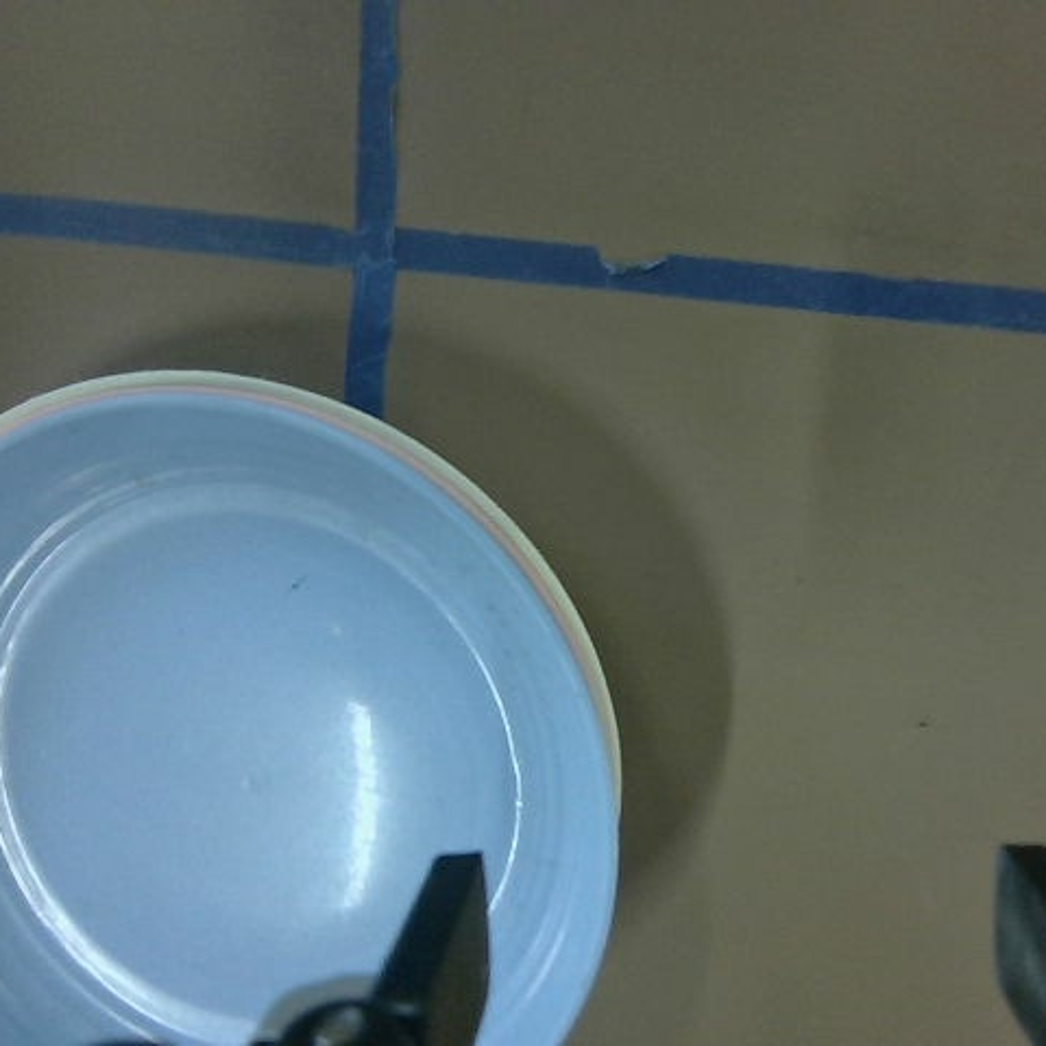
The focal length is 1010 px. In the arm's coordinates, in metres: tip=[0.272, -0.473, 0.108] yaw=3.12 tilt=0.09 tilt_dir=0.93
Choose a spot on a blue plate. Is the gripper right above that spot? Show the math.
Blue plate: pixel (273, 665)
Spot straight below the gripper: (730, 662)
Error right in the image ≈ -0.122 m
Error up in the image ≈ 0.001 m
Image right, in the arm's axes = (cos(yaw), sin(yaw)) = (cos(3.12), sin(3.12)) = (-1.000, 0.022)
Image up, in the arm's axes = (-sin(yaw), cos(yaw)) = (-0.022, -1.000)
Move = error right × image right + error up × image up = -0.122 × (-1.000, 0.022) + 0.001 × (-0.022, -1.000) = (0.122, -0.004) m
New position = tip + move = (0.272, -0.473) + (0.122, -0.004) = (0.394, -0.477) m
Length of the move = √(0.122² + (-0.004)²) = 0.122 m
Lined up (within 0.02 m)? 0.122 ≥ 0.02, so no
